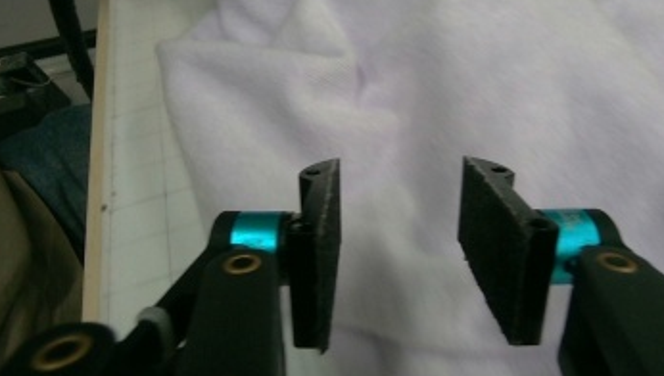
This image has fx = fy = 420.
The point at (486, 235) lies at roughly 88 millimeters from the camera.
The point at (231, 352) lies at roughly 52 millimeters from the camera.
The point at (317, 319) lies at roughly 78 millimeters from the camera.
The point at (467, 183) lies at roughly 102 millimeters from the camera.
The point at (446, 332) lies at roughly 140 millimeters from the camera.
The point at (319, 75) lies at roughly 183 millimeters from the camera.
